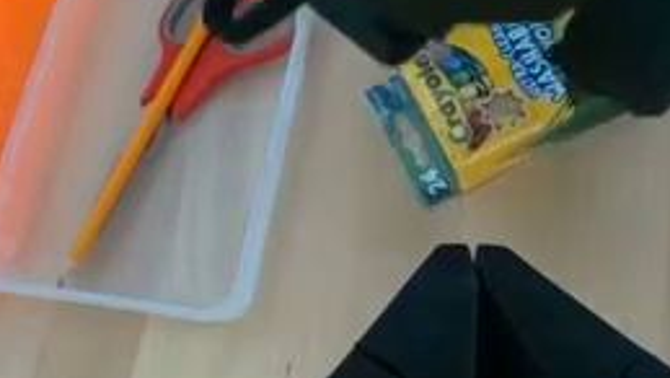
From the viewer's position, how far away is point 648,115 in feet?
0.853

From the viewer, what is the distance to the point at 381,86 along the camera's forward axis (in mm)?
417

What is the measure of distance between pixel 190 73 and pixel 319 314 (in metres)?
0.144

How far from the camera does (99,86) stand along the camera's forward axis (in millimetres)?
454

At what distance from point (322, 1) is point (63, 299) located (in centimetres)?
22.1

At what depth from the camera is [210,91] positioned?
44.0 cm

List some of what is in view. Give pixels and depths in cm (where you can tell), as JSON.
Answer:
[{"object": "orange pencil", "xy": [128, 161], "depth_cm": 42.2}, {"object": "clear box", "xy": [239, 231]}]

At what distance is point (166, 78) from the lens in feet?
1.426

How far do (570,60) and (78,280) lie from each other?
268 mm

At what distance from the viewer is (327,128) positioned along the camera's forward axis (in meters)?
0.423

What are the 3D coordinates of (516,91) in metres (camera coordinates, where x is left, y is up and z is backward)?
(-0.083, 0.045, -0.378)

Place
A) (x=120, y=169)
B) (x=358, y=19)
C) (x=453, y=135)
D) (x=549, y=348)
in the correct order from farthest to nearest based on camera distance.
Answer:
1. (x=120, y=169)
2. (x=453, y=135)
3. (x=358, y=19)
4. (x=549, y=348)

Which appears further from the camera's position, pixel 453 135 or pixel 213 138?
pixel 213 138

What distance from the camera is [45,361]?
0.413m

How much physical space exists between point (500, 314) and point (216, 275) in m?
0.331

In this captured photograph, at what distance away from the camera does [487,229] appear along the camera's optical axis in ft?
1.277

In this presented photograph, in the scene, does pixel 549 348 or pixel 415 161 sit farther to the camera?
pixel 415 161

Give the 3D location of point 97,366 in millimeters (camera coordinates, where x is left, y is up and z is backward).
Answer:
(111, -83, -407)
